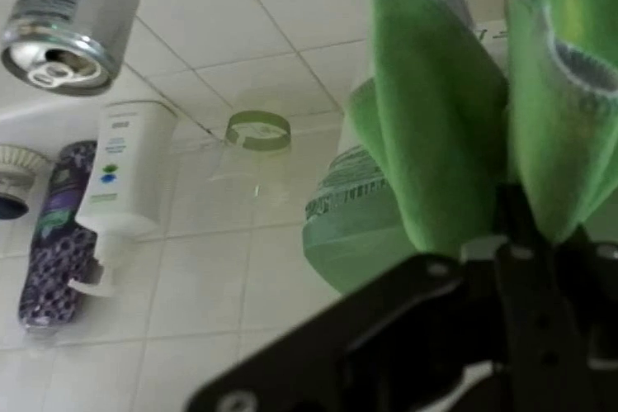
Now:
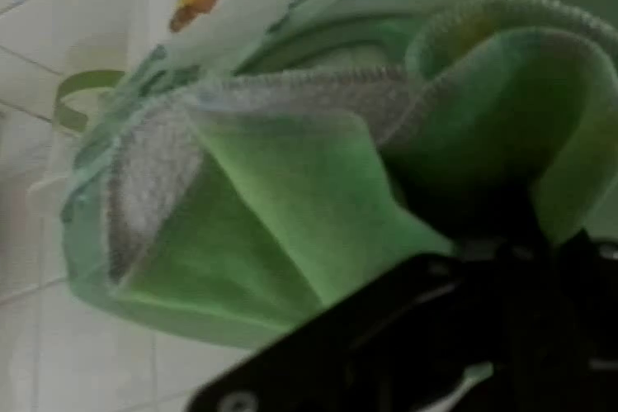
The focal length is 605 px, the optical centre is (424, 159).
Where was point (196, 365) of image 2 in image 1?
[276, 309]
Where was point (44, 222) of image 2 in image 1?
[176, 193]
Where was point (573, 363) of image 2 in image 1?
on the gripper
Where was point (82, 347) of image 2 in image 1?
[190, 284]
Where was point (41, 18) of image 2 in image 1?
[238, 72]
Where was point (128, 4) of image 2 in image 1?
[292, 76]
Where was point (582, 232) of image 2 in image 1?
on the gripper
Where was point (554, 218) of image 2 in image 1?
on the gripper
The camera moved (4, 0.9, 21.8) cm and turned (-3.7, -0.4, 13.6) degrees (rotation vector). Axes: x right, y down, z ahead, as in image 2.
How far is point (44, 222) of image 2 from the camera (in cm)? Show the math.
In image 1: (176, 193)
Lens distortion: small
With the camera's turn undone = (176, 193) rotated by (3.7, 0.4, -13.6) degrees = (192, 211)
Disparity in x = 192 - 44 = 148 px
Pixels from centre = 192 - 424 = -232 px
Depth = (focal length · move right - pixels from centre · move ahead) / disparity = (605 · 4 - (-232) · 21.8) / 148 = (2420 - (-5057.6)) / 148 = 7477.6 / 148 = 50.5 cm
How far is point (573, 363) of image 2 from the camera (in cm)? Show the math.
In image 1: it moves with the camera, so can't triangulate
Depth ≈ 8.8 cm
